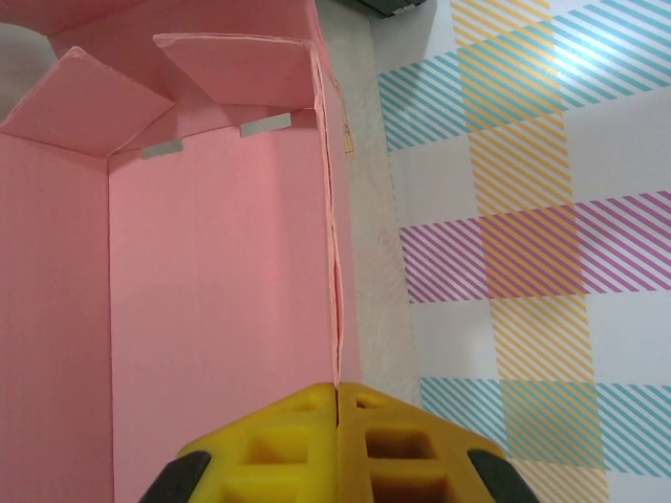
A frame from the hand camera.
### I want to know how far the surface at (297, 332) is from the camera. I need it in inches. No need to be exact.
About 5 in.

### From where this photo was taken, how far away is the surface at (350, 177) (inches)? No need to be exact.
About 14 in.

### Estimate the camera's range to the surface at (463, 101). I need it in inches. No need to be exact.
About 16 in.

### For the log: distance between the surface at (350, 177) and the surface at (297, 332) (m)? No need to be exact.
About 0.24 m.

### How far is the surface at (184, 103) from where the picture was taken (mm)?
About 152 mm.

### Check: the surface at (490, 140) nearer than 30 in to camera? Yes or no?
Yes.

